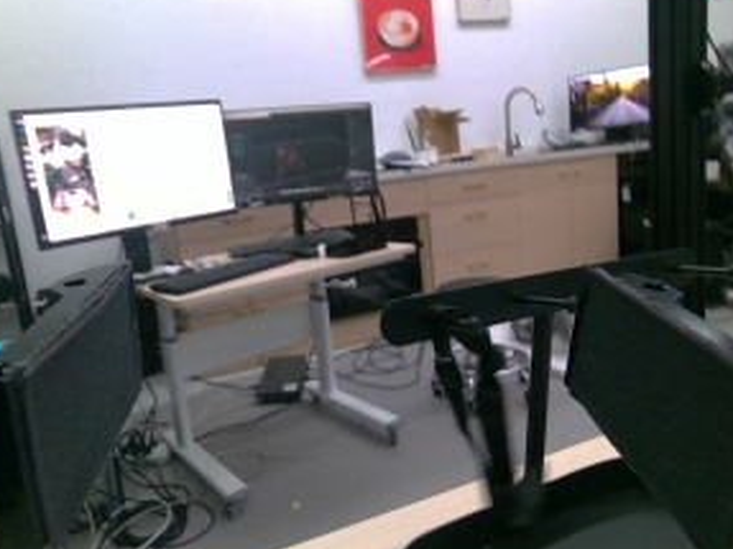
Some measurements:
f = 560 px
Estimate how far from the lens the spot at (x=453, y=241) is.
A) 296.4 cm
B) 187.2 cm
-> A
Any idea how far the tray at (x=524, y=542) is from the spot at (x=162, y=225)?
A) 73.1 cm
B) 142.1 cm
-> B
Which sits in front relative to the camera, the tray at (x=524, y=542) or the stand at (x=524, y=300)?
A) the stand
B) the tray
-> A
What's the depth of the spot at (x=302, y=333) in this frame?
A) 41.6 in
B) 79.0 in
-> B
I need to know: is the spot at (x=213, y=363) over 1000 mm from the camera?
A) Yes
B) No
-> A
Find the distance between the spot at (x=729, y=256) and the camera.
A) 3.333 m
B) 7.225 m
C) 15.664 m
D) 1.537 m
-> A
